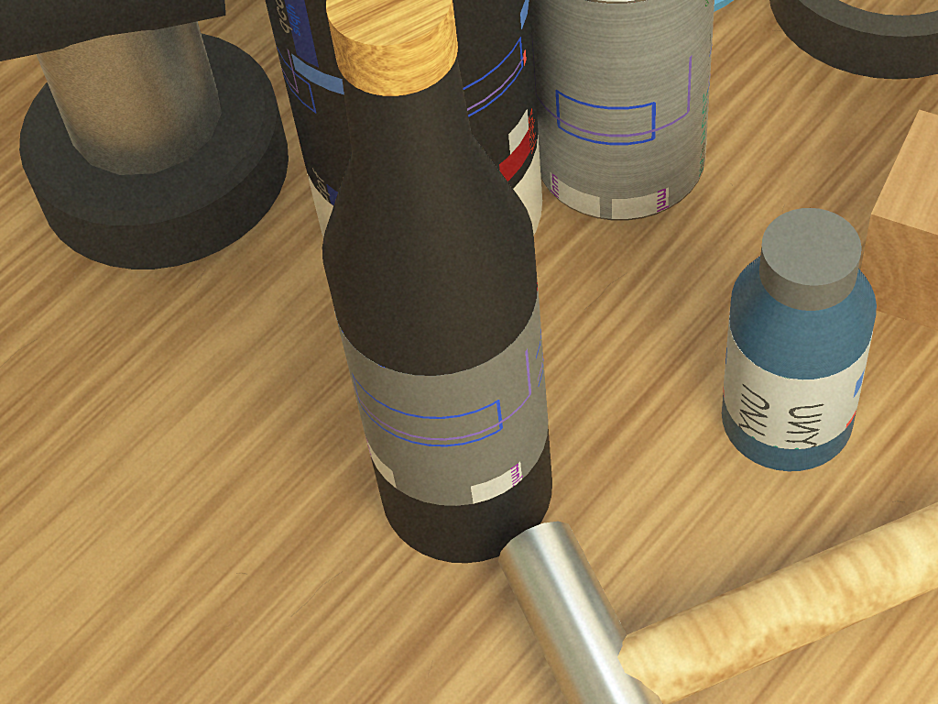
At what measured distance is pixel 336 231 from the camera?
0.462m

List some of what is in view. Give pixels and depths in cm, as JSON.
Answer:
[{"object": "bottle", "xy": [434, 291], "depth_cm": 45.3}]

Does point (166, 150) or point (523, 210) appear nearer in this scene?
point (523, 210)

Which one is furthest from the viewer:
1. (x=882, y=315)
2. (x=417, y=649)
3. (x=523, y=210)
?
(x=882, y=315)

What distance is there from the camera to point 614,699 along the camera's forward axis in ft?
1.686

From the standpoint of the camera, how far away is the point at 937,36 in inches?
26.10

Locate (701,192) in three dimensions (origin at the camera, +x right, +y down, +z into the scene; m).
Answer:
(0.090, -0.062, 0.657)

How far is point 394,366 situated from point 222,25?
301 mm

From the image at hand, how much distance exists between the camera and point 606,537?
0.575 meters

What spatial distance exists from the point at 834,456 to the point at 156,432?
24.2 cm

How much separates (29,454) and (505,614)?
0.185 meters

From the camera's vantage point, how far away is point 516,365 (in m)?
0.493

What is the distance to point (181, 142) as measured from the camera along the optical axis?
63.2cm

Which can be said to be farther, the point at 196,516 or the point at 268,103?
the point at 268,103

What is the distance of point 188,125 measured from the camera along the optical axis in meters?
0.630

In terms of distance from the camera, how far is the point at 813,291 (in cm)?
51.1

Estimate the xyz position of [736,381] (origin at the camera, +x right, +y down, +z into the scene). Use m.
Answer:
(0.089, 0.010, 0.561)

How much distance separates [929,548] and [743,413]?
75 mm
